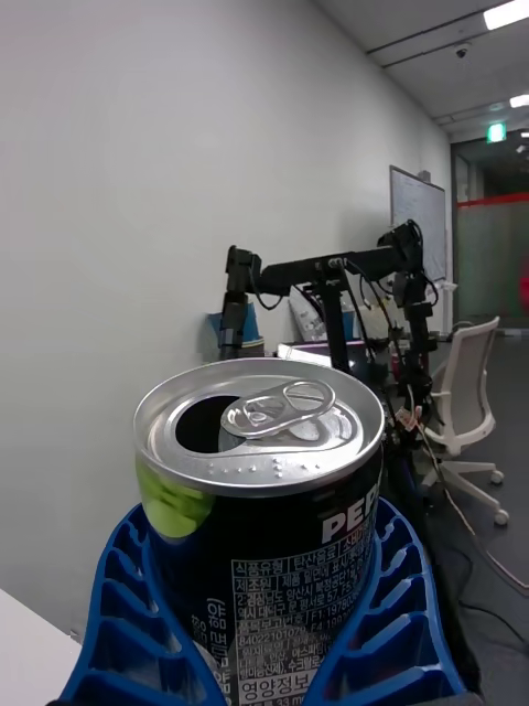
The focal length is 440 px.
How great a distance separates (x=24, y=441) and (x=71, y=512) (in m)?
0.285

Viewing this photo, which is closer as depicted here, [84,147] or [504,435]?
[84,147]

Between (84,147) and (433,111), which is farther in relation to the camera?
(433,111)

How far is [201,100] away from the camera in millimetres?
1788

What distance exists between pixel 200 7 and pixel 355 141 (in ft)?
5.508

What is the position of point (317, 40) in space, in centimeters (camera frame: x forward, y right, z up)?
(265.2, 35.6, 196.4)

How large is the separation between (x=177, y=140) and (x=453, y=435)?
1.721 m

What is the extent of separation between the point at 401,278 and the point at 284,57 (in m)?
2.169

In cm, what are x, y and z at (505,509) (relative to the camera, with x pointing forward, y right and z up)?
(209.6, 119.9, -74.8)

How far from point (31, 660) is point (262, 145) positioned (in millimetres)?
2204

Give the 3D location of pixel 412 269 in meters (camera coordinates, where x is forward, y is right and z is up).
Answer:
(0.732, 0.258, 0.147)

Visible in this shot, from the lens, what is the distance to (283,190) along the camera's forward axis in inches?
92.24

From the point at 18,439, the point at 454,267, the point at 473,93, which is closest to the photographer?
the point at 18,439

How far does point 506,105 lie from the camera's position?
4.851 m

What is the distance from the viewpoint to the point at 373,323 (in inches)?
102.40

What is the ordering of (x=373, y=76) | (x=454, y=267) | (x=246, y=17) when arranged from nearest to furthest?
1. (x=246, y=17)
2. (x=373, y=76)
3. (x=454, y=267)

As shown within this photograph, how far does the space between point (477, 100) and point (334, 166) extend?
119.70 inches

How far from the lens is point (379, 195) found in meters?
3.584

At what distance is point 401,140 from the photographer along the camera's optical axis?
405.8 cm

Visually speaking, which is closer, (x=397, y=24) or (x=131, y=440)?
(x=131, y=440)

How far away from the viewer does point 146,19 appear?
1538mm

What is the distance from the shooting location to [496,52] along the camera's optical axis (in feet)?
11.951

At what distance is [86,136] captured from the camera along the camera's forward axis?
135.5cm
